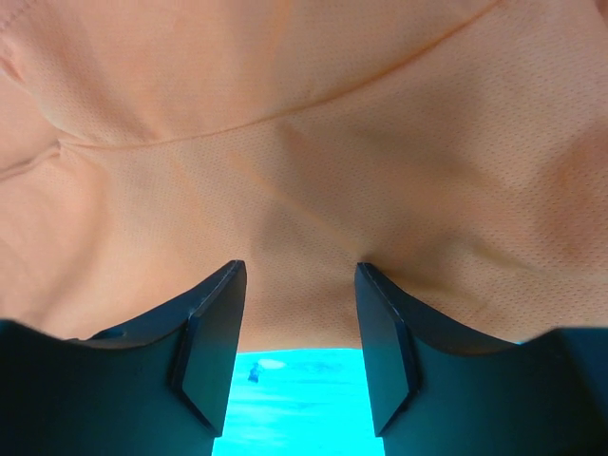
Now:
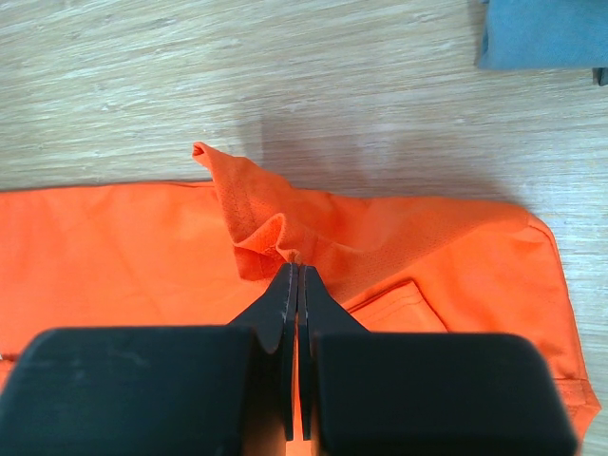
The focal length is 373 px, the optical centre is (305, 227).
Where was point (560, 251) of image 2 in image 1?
out of view
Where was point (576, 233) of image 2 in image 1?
out of view
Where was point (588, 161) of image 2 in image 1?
out of view
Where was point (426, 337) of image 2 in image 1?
on the gripper
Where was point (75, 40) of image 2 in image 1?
out of view
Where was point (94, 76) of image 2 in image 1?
out of view
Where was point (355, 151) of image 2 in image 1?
out of view
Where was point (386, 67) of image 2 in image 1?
out of view
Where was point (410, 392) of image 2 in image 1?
on the gripper
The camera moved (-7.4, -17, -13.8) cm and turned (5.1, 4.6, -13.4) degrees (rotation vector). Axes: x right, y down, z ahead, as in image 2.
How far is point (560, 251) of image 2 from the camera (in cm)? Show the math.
In image 1: out of view, so can't triangulate
Estimated depth ≈ 20.9 cm
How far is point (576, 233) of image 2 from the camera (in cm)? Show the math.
In image 1: out of view, so can't triangulate
Estimated depth ≈ 20.4 cm
